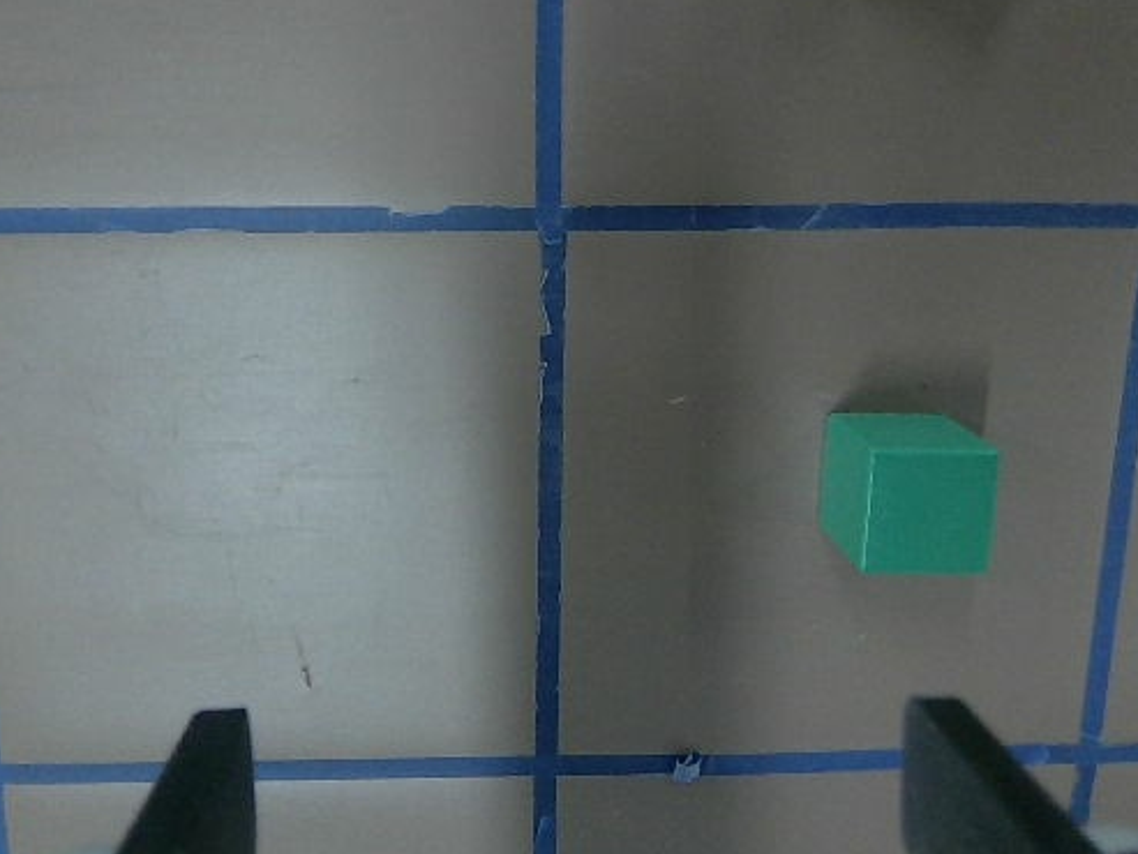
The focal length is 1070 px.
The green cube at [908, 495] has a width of 0.06 m.
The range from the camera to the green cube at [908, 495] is 0.39 m.
